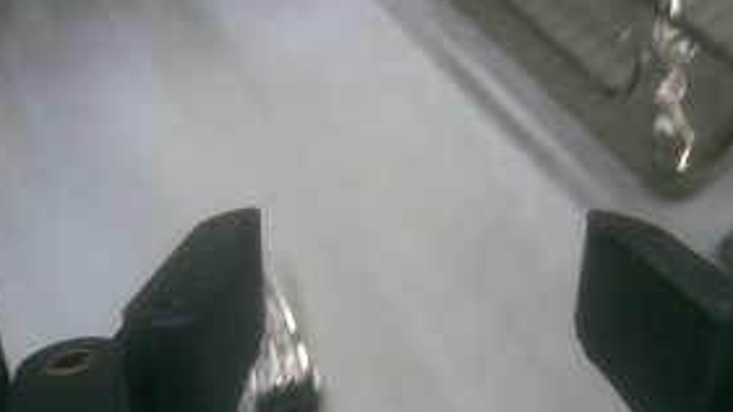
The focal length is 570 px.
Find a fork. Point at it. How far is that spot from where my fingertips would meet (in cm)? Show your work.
Where the fingertips would meet: at (414, 242), depth ~ 11.2 cm
Fork: at (288, 374), depth ~ 20.2 cm
Forward = object depth - fingertip depth = 20.2 - 11.2 = 9.0 cm
Right of the fingertips ~ -3.8 cm
Down from the fingertips ~ 5.2 cm
Straight-line distance = sqrt(forward**2 + right**2 + down**2) = sqrt(9.0**2 + (-3.8)**2 + 5.2**2) = 11.1 cm
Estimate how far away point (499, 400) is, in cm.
19.1
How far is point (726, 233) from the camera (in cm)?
20.2
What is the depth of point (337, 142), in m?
0.24
